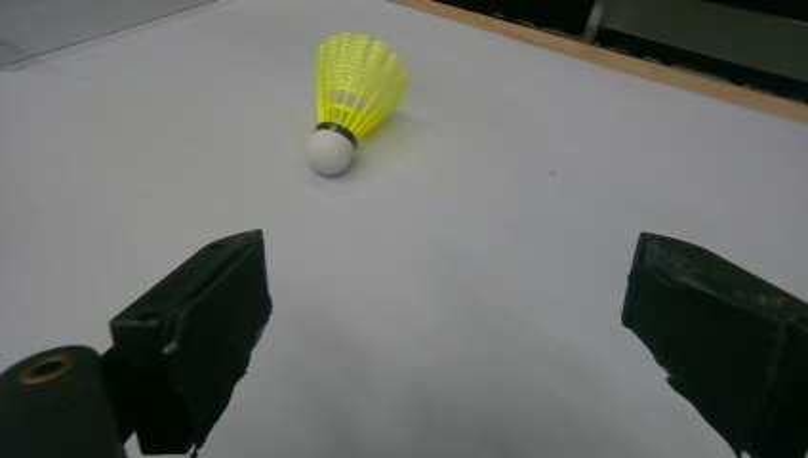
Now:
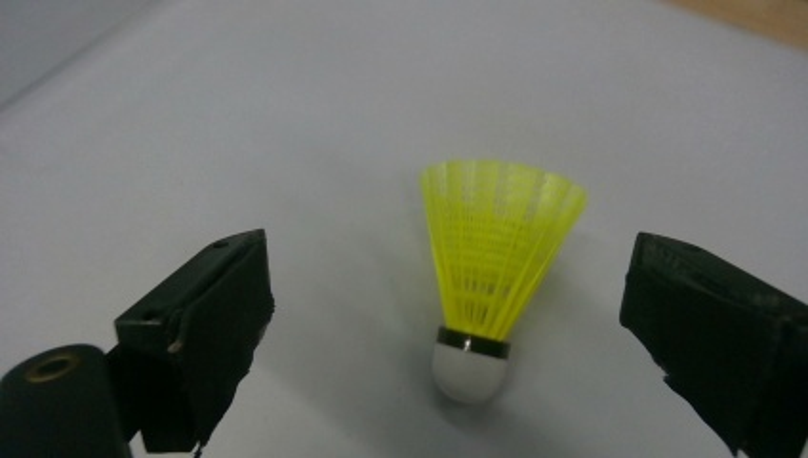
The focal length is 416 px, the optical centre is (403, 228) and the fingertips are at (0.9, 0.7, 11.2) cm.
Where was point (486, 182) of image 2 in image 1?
[359, 42]
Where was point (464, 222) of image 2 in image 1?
[342, 64]
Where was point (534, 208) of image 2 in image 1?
[382, 67]
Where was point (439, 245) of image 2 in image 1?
[324, 79]
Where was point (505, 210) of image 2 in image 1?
[367, 62]
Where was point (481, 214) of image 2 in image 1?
[353, 60]
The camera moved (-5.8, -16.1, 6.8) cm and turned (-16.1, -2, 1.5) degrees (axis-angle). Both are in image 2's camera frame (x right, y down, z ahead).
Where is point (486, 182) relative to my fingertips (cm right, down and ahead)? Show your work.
In image 1: (359, 42)
Lens distortion: small
Without the rotation = (359, 42) rotated by (16.1, 2, -1.5) degrees = (359, -121)
Shift in y = -121 − 182 = -303 px
Pixels from centre = -121 − 228 = -349 px
Depth = (focal length × move down − pixels from centre × move ahead) ÷ shift = (416 × (-16.1) − (-349) × 6.8) ÷ (-303) = (-6697.6 − (-2373.2)) ÷ (-303) = -4324.4 ÷ (-303) = 14.3 cm
Right of the camera = (x − centre x) × depth ÷ focal length = (486 − 403) × 14.3 ÷ 416 = 2.9 cm
Down from the camera = (y − centre y) × depth ÷ focal length = (182 − 228) × 14.3 ÷ 416 = -1.6 cm
Offset = (right, down, depth) − fingertips = (2.9, -1.6, 14.3) − (0.9, 0.7, 11.2) = (2.0, -2.3, 3.1) cm
Between the fingers? no
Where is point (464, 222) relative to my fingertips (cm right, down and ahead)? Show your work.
In image 1: (342, 64)
Lens distortion: small
Without the rotation = (342, 64) rotated by (16.1, 2, -1.5) degrees = (341, -89)
Shift in y = -89 − 222 = -311 px
Pixels from centre = -89 − 228 = -317 px
Depth = (focal length × move down − pixels from centre × move ahead) ÷ shift = (416 × (-16.1) − (-317) × 6.8) ÷ (-311) = (-6697.6 − (-2155.6)) ÷ (-311) = -4542 ÷ (-311) = 14.6 cm
Right of the camera = (x − centre x) × depth ÷ focal length = (464 − 403) × 14.6 ÷ 416 = 2.1 cm
Down from the camera = (y − centre y) × depth ÷ focal length = (222 − 228) × 14.6 ÷ 416 = -0.2 cm
Offset = (right, down, depth) − fingertips = (2.1, -0.2, 14.6) − (0.9, 0.7, 11.2) = (1.2, -0.9, 3.4) cm
Between the fingers? no
